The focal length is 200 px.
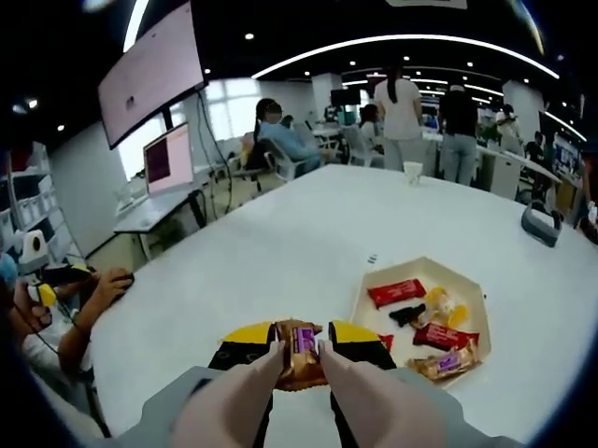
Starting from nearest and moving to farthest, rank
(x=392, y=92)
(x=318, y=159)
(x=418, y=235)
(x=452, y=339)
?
(x=452, y=339)
(x=418, y=235)
(x=392, y=92)
(x=318, y=159)

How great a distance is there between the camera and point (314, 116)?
573.1 centimetres

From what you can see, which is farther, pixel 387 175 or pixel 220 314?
pixel 387 175

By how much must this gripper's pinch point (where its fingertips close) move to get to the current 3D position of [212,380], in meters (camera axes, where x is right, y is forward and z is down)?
(-0.041, -0.080, -0.005)

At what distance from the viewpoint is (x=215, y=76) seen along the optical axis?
3408mm

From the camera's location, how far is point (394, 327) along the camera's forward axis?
0.218 metres

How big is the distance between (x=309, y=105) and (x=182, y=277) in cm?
662.6

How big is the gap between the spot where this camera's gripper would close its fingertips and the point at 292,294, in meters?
0.189

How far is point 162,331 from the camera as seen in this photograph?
0.825ft

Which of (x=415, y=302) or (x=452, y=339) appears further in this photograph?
(x=415, y=302)

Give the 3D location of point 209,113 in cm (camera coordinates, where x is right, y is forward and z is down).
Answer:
(-220.8, 372.6, -281.5)

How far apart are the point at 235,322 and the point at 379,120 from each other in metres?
2.368

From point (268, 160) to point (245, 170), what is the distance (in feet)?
1.230

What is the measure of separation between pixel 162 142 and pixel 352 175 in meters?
0.790

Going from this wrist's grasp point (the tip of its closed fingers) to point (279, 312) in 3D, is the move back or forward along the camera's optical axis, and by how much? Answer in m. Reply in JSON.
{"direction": "forward", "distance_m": 0.153}

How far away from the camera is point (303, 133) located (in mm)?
2543

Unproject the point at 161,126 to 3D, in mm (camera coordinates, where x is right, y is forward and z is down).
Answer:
(-3000, 2959, -2232)

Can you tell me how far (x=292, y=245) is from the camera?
0.425 m

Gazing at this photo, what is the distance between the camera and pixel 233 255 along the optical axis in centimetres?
42.6

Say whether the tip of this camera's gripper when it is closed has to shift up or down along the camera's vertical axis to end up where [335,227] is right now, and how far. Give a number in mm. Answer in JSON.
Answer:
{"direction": "up", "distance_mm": 65}

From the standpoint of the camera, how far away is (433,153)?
1.891 m

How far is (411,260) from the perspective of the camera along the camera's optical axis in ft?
0.900

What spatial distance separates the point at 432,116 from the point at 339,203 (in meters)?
6.289

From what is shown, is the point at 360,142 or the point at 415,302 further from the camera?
the point at 360,142

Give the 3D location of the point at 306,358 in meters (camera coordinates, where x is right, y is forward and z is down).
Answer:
(0.002, 0.091, 0.069)

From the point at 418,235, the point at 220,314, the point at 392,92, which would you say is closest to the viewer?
the point at 220,314

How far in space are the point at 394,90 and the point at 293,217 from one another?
1495 mm
